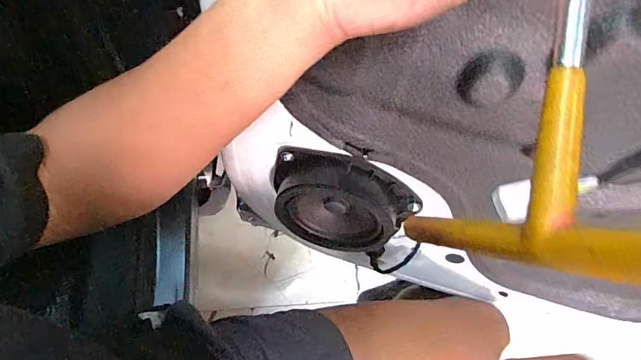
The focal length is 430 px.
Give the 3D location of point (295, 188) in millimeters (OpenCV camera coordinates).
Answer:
(-29, 9, 469)

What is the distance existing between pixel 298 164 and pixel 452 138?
16.8 centimetres

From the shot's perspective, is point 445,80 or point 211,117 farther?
point 445,80

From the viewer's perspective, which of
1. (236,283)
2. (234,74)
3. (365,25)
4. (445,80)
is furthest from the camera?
(236,283)

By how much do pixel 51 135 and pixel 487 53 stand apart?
0.999 ft

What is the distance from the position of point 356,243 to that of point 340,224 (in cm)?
3.3

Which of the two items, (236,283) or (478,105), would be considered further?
(236,283)

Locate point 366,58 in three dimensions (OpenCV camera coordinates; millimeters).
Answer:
(34, -93, 329)

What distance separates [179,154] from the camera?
269mm

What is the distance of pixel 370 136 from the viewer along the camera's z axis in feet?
1.328

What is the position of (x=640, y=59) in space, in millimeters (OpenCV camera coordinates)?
(191, -73, 277)

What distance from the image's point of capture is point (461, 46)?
312 mm

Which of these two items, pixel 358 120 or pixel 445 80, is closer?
pixel 445 80

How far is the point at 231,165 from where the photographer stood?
507 millimetres

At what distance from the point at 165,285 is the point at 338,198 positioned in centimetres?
30.3

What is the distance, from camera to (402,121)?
0.382 meters

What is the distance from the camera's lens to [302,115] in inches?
15.62

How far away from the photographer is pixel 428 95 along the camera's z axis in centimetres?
35.0

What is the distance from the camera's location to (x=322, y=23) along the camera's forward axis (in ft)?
0.672

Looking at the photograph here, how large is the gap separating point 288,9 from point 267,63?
0.030m

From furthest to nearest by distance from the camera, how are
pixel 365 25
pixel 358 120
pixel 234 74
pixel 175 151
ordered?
pixel 358 120 > pixel 175 151 > pixel 234 74 > pixel 365 25

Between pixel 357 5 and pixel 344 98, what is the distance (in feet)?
0.570

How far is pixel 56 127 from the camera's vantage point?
0.890 ft
